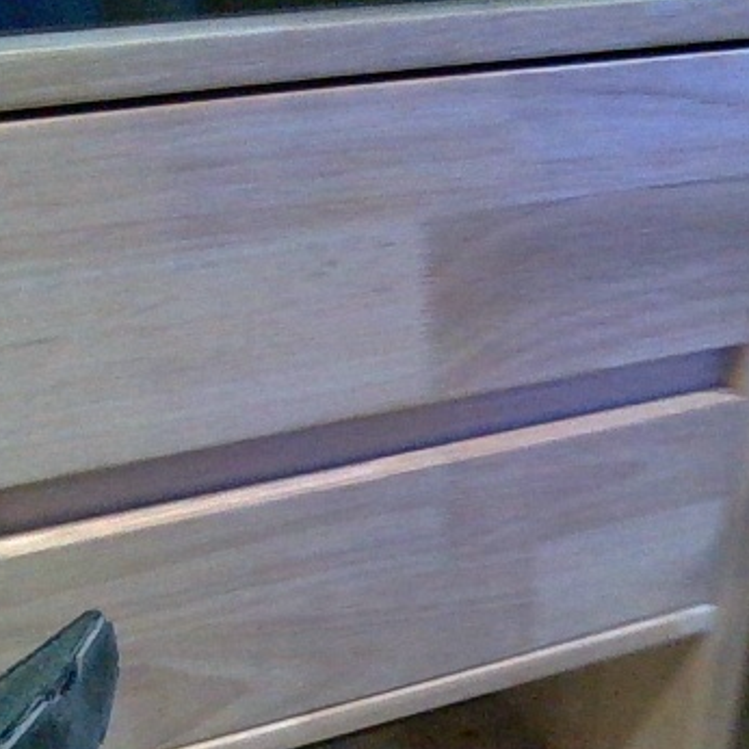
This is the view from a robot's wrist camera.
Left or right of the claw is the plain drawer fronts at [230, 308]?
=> left
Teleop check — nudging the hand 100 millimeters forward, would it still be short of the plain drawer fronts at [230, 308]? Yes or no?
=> yes
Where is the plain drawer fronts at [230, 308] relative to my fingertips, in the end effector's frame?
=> left: 65 millimeters / down: 41 millimeters / forward: 234 millimeters
